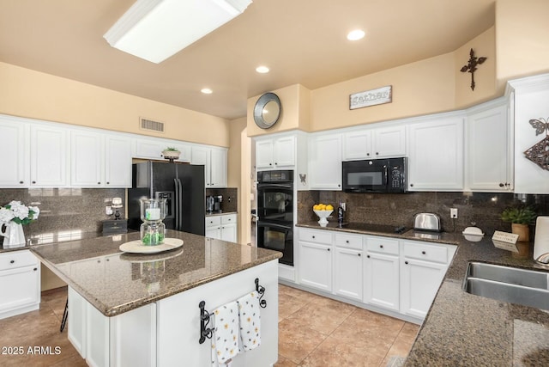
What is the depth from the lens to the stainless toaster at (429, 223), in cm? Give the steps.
Edge pixels: (413, 222), (441, 222)
Physical size across the view ≈ 30.8 cm
Size in the image = 441 - 413 = 28 px
Focal length ≈ 270 px
Depth = focal length · physical size / size in the image = 270 · 30.8 / 28 = 297.0 cm
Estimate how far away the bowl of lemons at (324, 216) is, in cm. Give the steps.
Edge pixels: (322, 203), (322, 226)
Physical size across the view ≈ 30.5 cm
Size in the image = 226 - 203 = 23 px
Depth = focal length · physical size / size in the image = 270 · 30.5 / 23 = 358.0 cm
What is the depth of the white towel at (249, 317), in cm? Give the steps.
Edge pixels: (248, 293), (252, 349)
Physical size across the view ≈ 33.7 cm
Size in the image = √((252 - 248)² + (349 - 293)²) = 56 px
Depth = focal length · physical size / size in the image = 270 · 33.7 / 56 = 162.5 cm
